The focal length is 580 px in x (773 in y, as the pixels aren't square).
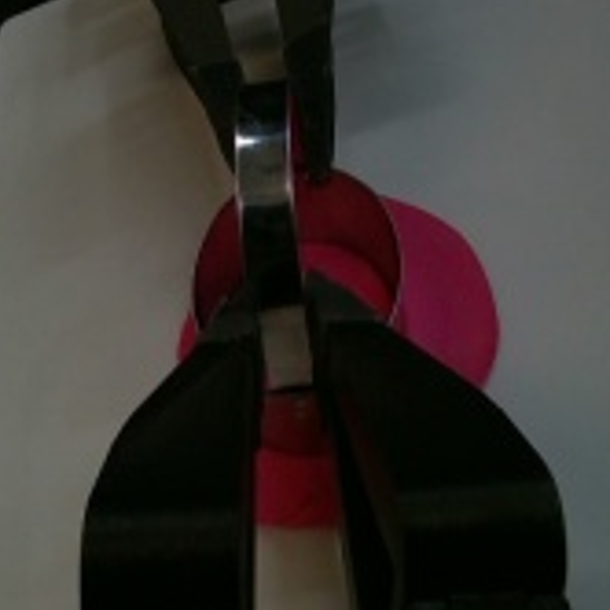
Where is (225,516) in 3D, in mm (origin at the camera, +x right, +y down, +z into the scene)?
(-10, 20, 73)

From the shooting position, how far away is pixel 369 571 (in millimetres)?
110

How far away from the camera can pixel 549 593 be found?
7.5 centimetres

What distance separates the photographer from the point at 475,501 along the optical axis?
75 mm

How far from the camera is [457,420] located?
9.0 centimetres

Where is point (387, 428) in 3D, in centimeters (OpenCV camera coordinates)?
(1.2, 1.4, 9.0)

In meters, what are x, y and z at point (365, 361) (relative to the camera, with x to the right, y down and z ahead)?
(0.011, 0.008, 0.110)

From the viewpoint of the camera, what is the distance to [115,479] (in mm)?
77

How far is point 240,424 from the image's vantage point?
92 mm

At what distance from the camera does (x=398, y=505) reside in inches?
3.00

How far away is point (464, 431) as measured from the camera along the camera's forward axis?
3.42 inches

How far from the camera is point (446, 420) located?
0.295 feet
